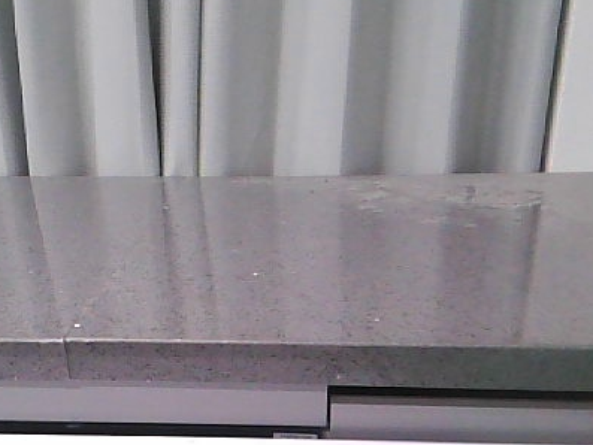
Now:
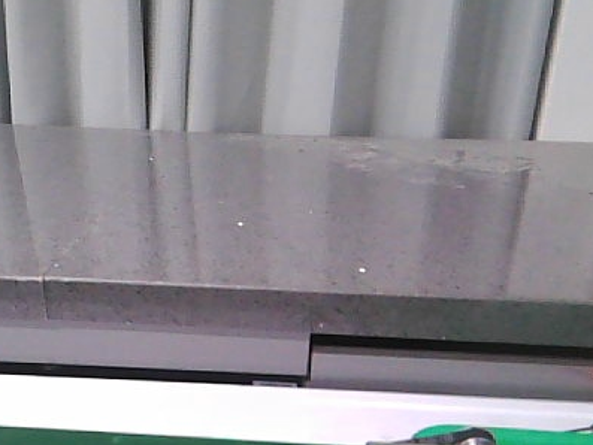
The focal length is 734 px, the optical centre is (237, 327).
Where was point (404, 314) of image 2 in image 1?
[420, 364]
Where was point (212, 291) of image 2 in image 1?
[230, 348]
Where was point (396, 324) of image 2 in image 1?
[413, 375]
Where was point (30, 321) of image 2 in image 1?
[53, 382]
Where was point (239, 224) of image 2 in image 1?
[254, 274]
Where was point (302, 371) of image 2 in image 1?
[321, 422]
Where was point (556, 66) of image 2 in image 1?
[563, 98]
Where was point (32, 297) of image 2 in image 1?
[54, 359]
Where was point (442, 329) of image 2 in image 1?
[460, 378]
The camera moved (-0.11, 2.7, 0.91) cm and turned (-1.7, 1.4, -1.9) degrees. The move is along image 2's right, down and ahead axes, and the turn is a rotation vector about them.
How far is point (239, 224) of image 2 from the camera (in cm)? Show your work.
Same point in image 1: (254, 274)
Lens distortion: small
With the camera's turn undone = (254, 274) rotated by (1.7, -1.4, 1.9) degrees = (238, 252)
Parallax in y = 252 - 224 = 28 px
Pixels from centre = 252 - 327 = -75 px
Depth = (focal length · move down - pixels from centre · move ahead) / parallax = (734 · 2.7 - (-75) · 0.91) / 28 = (1981.8 - (-68.25)) / 28 = 2050.05 / 28 = 73.2 cm
